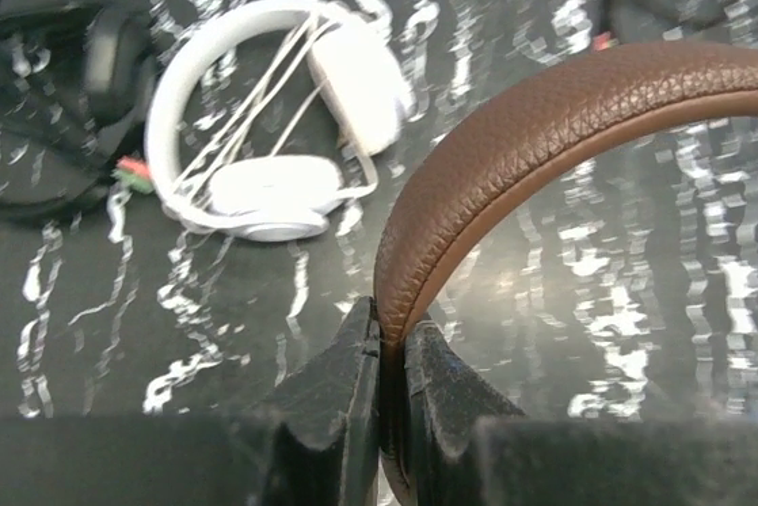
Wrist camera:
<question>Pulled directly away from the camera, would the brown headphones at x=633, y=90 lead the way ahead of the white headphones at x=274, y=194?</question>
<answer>no</answer>
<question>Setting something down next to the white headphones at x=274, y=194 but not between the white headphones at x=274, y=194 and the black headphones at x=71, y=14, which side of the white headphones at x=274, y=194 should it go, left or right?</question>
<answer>right</answer>
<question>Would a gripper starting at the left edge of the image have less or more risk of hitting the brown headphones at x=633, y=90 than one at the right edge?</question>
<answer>less</answer>
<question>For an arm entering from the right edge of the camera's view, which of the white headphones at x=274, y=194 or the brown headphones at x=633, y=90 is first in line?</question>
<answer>the brown headphones</answer>
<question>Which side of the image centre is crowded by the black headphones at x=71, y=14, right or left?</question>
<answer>left</answer>
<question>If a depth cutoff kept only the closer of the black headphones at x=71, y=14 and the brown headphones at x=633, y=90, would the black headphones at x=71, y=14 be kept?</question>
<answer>no</answer>
